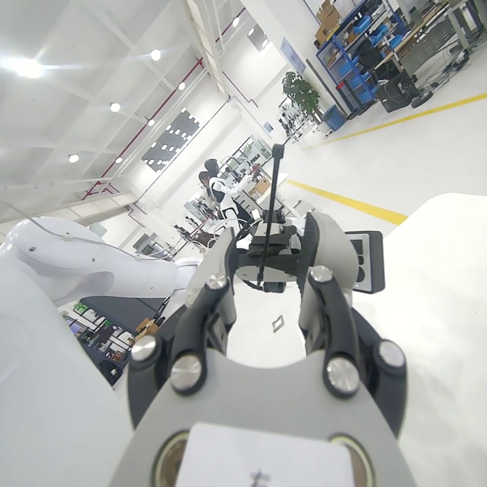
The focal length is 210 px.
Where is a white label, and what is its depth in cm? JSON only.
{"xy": [249, 454], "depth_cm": 4.6}
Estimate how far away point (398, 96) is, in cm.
309.0
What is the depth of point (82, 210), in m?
5.544
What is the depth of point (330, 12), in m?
3.735
